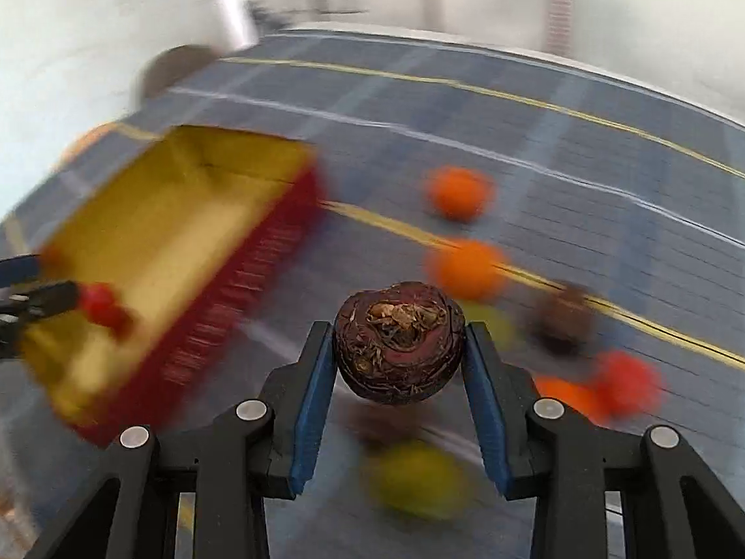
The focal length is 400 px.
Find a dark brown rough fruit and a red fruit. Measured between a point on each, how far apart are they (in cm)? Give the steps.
Dark brown rough fruit: pixel (398, 339), depth ≈ 10.2 cm
Red fruit: pixel (627, 384), depth ≈ 15.0 cm
Gap in the image plane ≈ 11.2 cm
Depth gap = 15.0 - 10.2 = 4.8 cm
Straight-line distance = √(gap in the image plane² + depth gap²) = √(11.2² + 4.8²) = 12.2 cm
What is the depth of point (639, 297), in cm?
20.7
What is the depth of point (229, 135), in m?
0.303
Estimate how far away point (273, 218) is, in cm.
24.0
